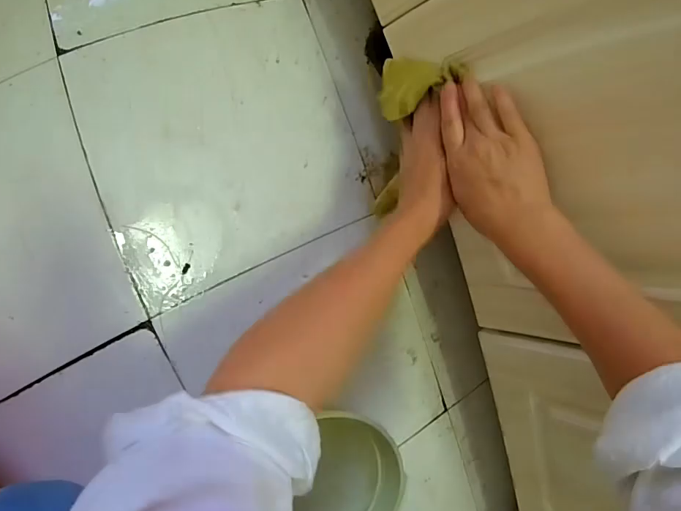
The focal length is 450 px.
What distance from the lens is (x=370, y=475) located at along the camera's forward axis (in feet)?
1.625

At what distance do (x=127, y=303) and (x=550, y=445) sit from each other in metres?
0.497

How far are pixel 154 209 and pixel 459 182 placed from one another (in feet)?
0.972

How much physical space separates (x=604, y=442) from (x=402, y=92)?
0.344 metres

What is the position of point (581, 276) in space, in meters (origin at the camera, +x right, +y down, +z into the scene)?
(0.157, 0.011, 0.264)

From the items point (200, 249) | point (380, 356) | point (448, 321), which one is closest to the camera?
point (200, 249)

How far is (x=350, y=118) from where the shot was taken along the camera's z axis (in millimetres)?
535

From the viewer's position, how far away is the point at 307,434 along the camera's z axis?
0.844ft

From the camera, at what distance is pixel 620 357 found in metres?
0.230

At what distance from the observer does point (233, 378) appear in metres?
0.276

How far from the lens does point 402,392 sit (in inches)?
22.12

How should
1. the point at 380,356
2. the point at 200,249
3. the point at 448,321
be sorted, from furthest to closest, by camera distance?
the point at 448,321 > the point at 380,356 > the point at 200,249

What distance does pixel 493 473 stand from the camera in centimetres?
64.6

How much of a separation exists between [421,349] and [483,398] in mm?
146

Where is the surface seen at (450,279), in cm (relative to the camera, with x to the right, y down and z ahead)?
(14.7, 3.2, 59.0)

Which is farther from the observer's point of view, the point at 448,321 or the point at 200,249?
the point at 448,321

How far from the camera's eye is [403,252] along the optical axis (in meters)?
0.358

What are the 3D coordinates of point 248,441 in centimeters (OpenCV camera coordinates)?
(-5.0, 9.7, 21.9)

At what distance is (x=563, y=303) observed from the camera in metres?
0.268

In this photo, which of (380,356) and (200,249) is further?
(380,356)

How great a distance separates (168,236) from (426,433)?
1.404 ft

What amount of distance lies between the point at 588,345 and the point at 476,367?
0.387 m

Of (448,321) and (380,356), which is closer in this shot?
(380,356)
